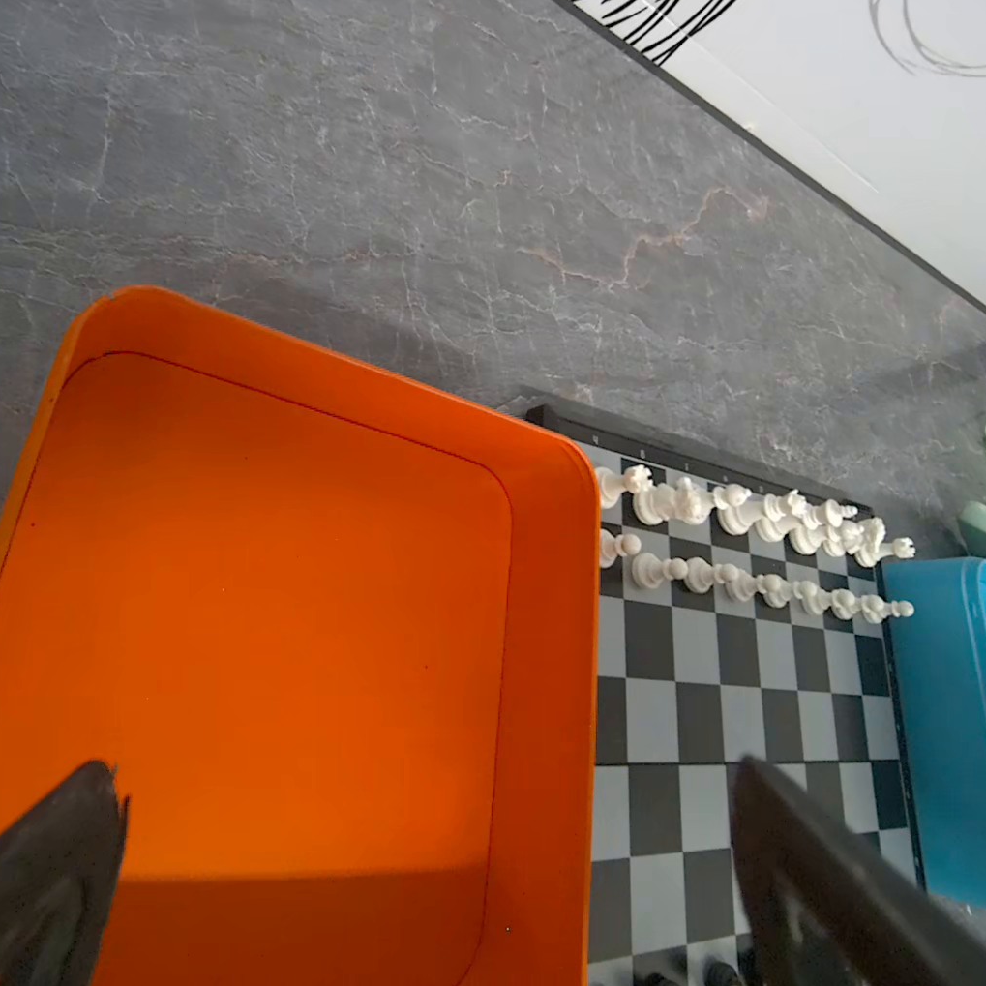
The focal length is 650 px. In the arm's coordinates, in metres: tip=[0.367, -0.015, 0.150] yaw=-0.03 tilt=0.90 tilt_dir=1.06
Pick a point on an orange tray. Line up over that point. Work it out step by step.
Orange tray: pixel (283, 612)
Going straight down, the gripper lands at: (205, 712)
Error right in the picture: about 0.024 m
Error up in the picture: about 0.030 m
Picture right, in the arm's axes = (cos(yaw), sin(yaw)) = (cos(-0.03), sin(-0.03)) = (1.000, -0.030)
Picture up, in the arm's axes = (-sin(yaw), cos(yaw)) = (0.030, 1.000)
Move = error right * picture right + error up * picture up = 0.024 * (1.000, -0.030) + 0.030 * (0.030, 1.000) = (0.025, 0.029) m
Goal = tip + move = (0.367, -0.015) + (0.025, 0.029) = (0.392, 0.014) m
Distance to move = sqrt(0.025^2 + 0.029^2) = 0.038 m
Already lined up (within 0.02 m)? 0.038 >= 0.02, so no
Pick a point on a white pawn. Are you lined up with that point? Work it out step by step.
White pawn: pixel (619, 552)
Going straight down, the gripper lands at: (205, 712)
Error right in the picture: about 0.160 m
Error up in the picture: about 0.053 m
Picture right, in the arm's axes = (cos(yaw), sin(yaw)) = (cos(-0.03), sin(-0.03)) = (1.000, -0.030)
Picture up, in the arm's axes = (-sin(yaw), cos(yaw)) = (0.030, 1.000)
Move = error right * picture right + error up * picture up = 0.160 * (1.000, -0.030) + 0.053 * (0.030, 1.000) = (0.162, 0.048) m
Goal = tip + move = (0.367, -0.015) + (0.162, 0.048) = (0.529, 0.033) m
Distance to move = sqrt(0.162^2 + 0.048^2) = 0.169 m
Lined up (within 0.02 m)? 0.169 >= 0.02, so no
